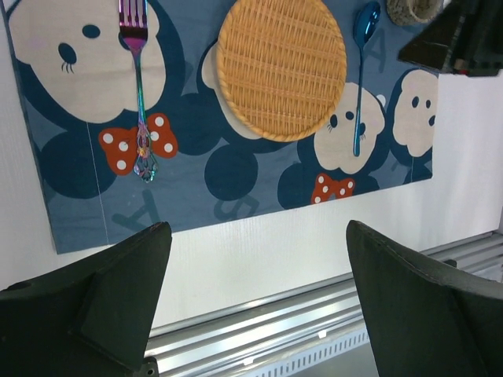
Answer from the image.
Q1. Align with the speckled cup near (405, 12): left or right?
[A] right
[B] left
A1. A

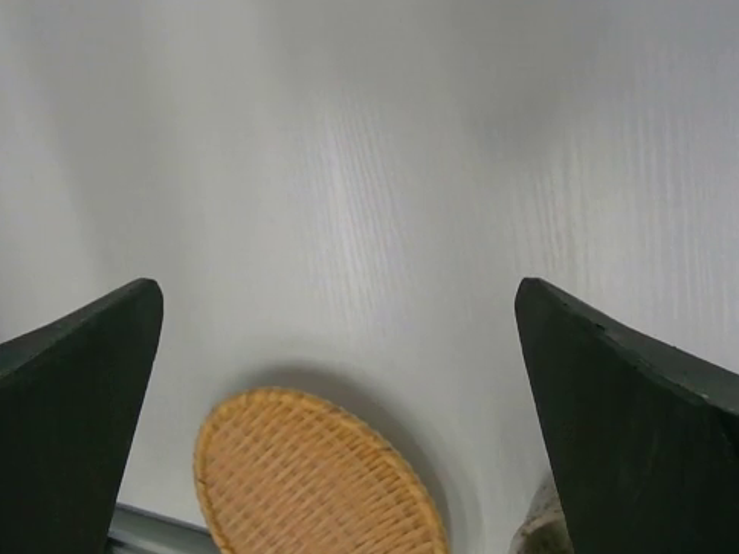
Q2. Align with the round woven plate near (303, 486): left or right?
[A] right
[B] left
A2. B

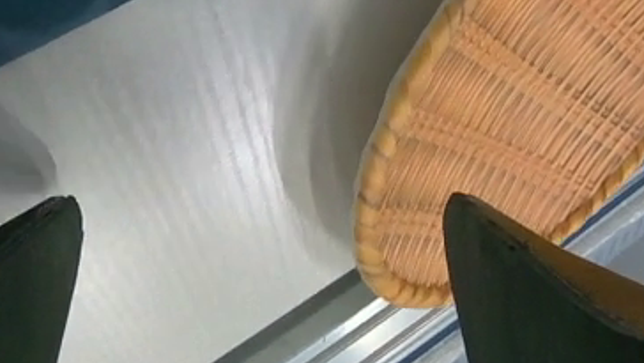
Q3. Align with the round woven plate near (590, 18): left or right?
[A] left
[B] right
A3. B

